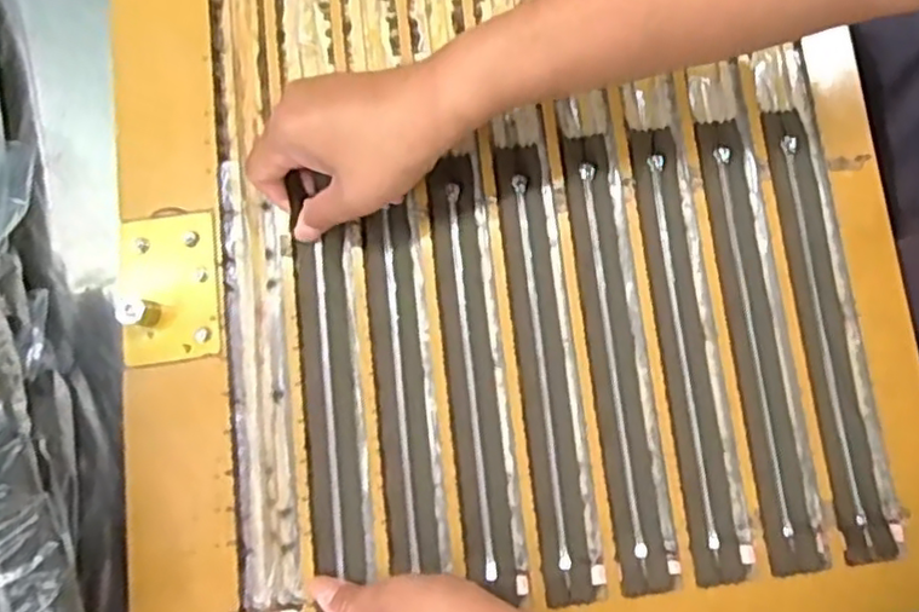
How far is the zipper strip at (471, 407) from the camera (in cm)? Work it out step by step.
Endpoints: (451, 156), (499, 597)
True size: about 25.5 cm
Apparent size = sqrt((499 - 451)^2 + (597 - 156)^2) = 444 px
Focal length: about 750 px
Distance from the camera = focal length * true size / apparent size = 750 * 25.5 / 444 = 43.1 cm
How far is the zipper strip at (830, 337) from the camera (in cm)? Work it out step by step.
Endpoints: (788, 109), (873, 563)
True size: about 26.7 cm
Apparent size = sqrt((873 - 788)^2 + (563 - 109)^2) = 462 px
Distance from the camera = focal length * true size / apparent size = 750 * 26.7 / 462 = 43.3 cm
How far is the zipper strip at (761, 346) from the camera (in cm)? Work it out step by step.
Endpoints: (721, 123), (801, 573)
True size: about 26.4 cm
Apparent size = sqrt((801 - 721)^2 + (573 - 123)^2) = 457 px
Distance from the camera = focal length * true size / apparent size = 750 * 26.4 / 457 = 43.3 cm
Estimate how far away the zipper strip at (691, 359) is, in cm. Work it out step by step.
Endpoints: (651, 131), (726, 585)
True size: about 26.4 cm
Apparent size = sqrt((726 - 651)^2 + (585 - 131)^2) = 460 px
Distance from the camera = focal length * true size / apparent size = 750 * 26.4 / 460 = 43.0 cm
